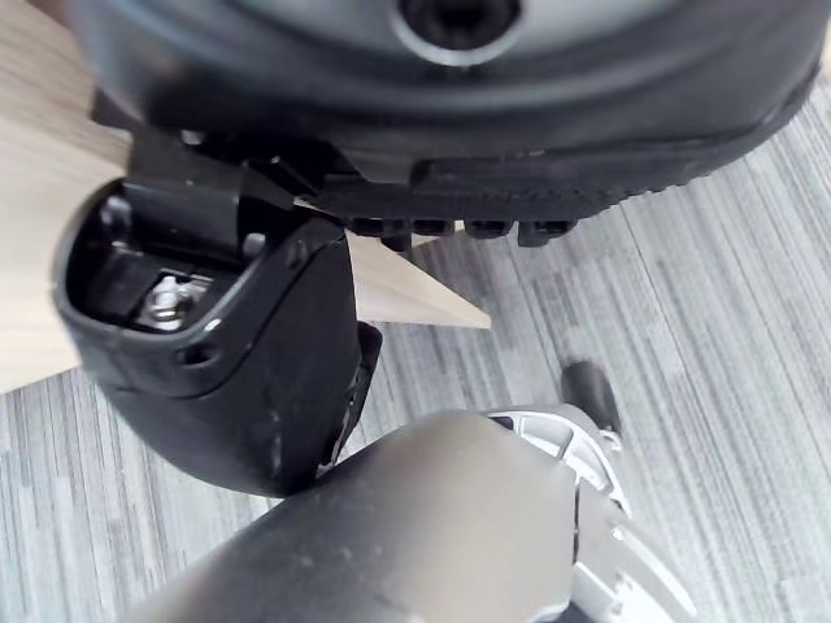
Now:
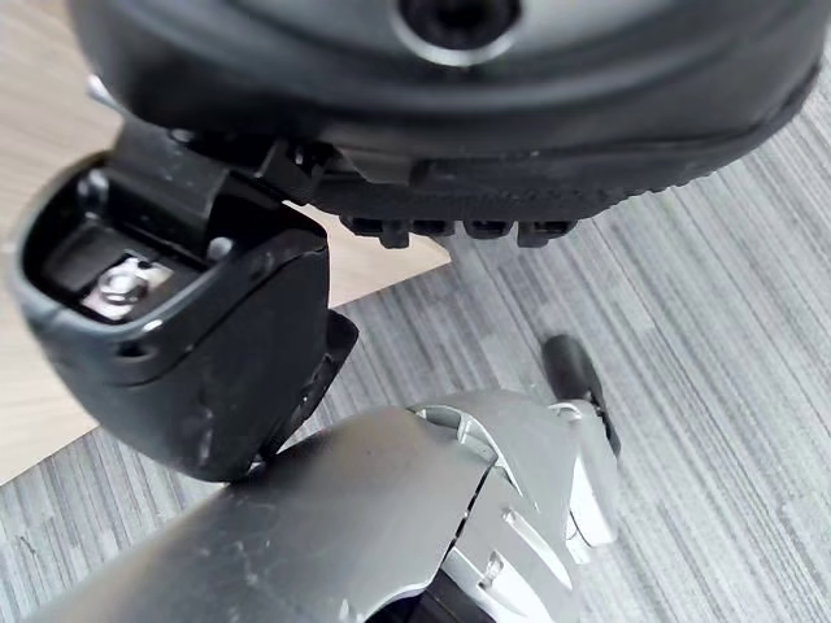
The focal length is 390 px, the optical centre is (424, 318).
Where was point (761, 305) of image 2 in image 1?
[796, 370]
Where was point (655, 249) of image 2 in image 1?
[698, 292]
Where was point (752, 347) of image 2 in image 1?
[780, 410]
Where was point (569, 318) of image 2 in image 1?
[597, 346]
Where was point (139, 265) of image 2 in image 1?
moved
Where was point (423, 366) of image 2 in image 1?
[435, 368]
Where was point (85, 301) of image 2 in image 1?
moved
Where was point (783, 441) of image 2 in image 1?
[794, 513]
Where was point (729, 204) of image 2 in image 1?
[781, 261]
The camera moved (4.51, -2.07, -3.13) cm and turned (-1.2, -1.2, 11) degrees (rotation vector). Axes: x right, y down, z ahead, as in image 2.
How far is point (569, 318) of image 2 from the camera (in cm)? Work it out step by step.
Same point in image 1: (597, 346)
Lens distortion: small
Corrected for the turn = (597, 346) rotated by (1.2, 1.2, -11) degrees = (608, 303)
Shift in x = 608 - 569 = 39 px
Pixels from centre = 608 - 424 = 184 px
Depth = (focal length * move right - pixels from centre * move ahead) / shift = (390 * 4.51 - 184 * (-3.13)) / 39 = (1758.9 - (-575.92)) / 39 = 2334.82 / 39 = 59.9 cm
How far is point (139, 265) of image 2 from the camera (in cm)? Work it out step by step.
Same point in image 1: it moved, so can't triangulate
Depth ~ 5.6 cm
